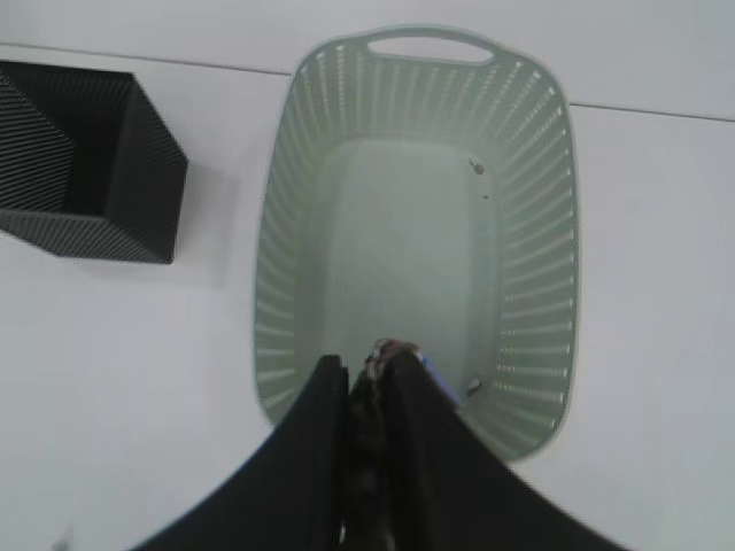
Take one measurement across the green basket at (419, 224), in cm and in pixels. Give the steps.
Physical size ≈ 15.8 cm
Edges: (260, 225), (576, 251)
Apparent size = sqrt((576 - 260)^2 + (251 - 225)^2) = 317 px
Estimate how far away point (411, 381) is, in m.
0.103
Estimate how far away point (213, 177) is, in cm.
37.1
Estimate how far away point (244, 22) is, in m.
0.397
